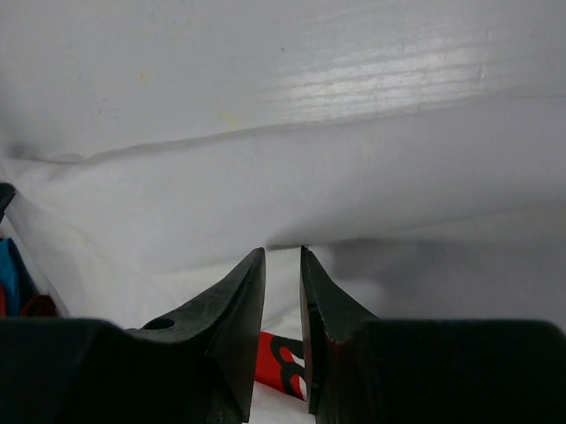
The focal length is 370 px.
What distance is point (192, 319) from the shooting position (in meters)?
0.078

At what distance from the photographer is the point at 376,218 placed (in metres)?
0.138

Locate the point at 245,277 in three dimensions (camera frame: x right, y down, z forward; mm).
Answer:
(-11, 20, 112)

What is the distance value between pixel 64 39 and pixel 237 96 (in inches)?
6.66

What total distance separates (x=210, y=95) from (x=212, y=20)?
33 millimetres

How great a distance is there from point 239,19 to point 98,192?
182mm

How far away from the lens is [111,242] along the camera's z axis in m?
0.286

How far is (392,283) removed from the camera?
0.468 feet

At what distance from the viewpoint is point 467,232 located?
0.120m

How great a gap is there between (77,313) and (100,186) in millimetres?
195

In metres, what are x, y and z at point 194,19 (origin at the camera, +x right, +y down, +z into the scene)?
(-0.042, -0.090, 0.172)

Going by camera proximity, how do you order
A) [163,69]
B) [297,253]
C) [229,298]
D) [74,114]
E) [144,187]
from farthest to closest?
[74,114] → [144,187] → [163,69] → [297,253] → [229,298]

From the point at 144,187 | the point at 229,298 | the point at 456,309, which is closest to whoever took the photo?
the point at 229,298

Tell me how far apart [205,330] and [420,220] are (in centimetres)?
8.9

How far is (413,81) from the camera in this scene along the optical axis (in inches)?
4.63

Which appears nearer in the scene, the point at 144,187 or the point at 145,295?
the point at 144,187

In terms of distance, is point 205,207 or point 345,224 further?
point 205,207

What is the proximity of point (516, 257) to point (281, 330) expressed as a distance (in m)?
0.116

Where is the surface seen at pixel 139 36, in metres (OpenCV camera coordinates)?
(-0.079, -0.096, 0.201)

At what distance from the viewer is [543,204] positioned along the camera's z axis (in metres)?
0.104

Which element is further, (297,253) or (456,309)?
(297,253)

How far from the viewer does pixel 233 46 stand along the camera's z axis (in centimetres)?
16.1

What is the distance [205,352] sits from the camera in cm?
6.5
